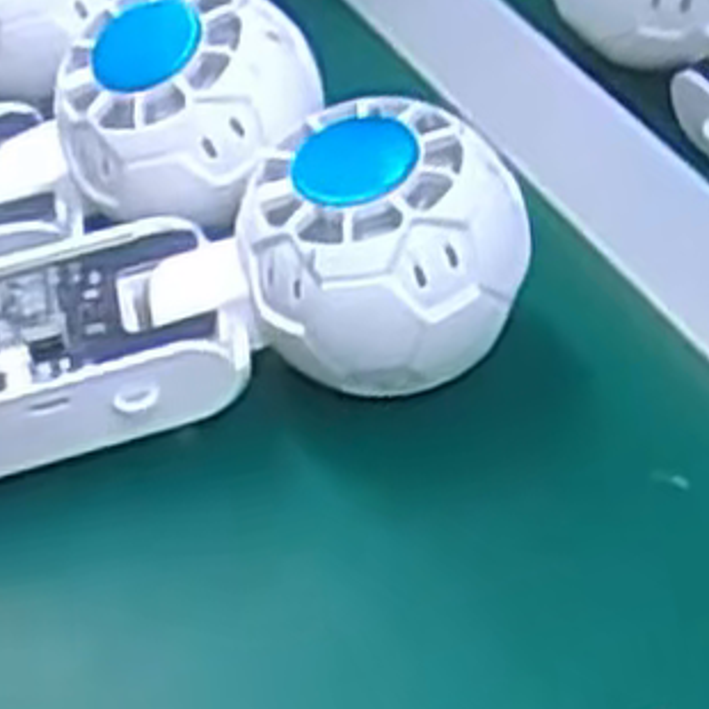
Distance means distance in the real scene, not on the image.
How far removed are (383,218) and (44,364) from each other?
3.09 inches

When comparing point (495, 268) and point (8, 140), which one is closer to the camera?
point (495, 268)

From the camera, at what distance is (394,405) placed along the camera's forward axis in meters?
0.373

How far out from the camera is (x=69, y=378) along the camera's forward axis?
349 millimetres

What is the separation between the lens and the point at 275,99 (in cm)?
37.9

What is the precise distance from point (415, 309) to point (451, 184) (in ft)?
0.089

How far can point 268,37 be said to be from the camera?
39.1cm

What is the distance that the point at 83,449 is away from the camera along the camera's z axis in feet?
1.179

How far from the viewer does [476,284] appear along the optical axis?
347 mm

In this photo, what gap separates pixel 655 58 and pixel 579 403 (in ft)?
0.399

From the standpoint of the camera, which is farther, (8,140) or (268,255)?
(8,140)

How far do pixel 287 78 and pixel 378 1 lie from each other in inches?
7.05

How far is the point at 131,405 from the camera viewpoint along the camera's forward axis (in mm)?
354

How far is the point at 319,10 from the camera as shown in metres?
0.534

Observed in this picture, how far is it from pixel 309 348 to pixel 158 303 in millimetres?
37

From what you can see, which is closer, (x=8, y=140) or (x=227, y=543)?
(x=227, y=543)

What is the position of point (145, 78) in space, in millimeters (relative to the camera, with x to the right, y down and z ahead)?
(-48, -63, 382)

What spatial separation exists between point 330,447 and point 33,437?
0.211ft

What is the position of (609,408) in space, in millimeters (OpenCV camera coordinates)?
(57, 12, 374)

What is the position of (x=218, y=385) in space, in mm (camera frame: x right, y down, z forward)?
(-29, 6, 359)

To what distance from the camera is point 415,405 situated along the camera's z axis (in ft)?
1.220
